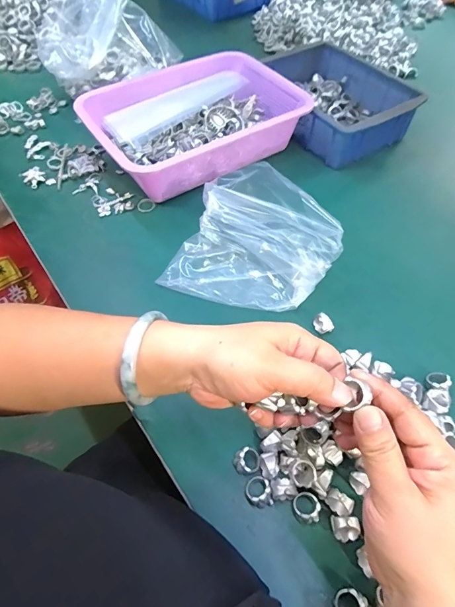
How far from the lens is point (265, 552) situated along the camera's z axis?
0.980 ft

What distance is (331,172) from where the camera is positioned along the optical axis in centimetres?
57.1

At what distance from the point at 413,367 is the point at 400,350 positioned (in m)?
0.02

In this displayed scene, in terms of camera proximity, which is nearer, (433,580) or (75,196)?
(433,580)

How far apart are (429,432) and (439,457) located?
14 mm

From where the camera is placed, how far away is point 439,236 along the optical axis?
49.6 centimetres

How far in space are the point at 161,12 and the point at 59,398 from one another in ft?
3.81

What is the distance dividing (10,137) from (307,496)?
694mm

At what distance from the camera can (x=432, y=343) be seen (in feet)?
1.33

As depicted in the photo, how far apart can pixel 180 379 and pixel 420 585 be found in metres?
0.17

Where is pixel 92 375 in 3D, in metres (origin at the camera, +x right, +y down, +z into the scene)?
(-0.096, 0.051, 0.264)

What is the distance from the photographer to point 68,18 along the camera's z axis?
0.66 meters

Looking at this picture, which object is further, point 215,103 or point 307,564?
point 215,103

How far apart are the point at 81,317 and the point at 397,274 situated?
0.38m

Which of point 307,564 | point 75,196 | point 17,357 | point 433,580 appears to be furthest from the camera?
point 75,196

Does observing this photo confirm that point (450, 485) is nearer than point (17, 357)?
Yes

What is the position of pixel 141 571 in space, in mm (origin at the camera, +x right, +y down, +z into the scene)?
(-45, 140, 192)

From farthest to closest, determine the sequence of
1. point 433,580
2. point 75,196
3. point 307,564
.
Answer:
point 75,196
point 307,564
point 433,580

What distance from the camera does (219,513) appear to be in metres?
0.32

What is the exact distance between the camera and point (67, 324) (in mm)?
266

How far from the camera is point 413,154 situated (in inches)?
23.53

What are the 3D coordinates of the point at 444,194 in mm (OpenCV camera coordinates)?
(321, -162, 547)

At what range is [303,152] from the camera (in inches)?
23.23
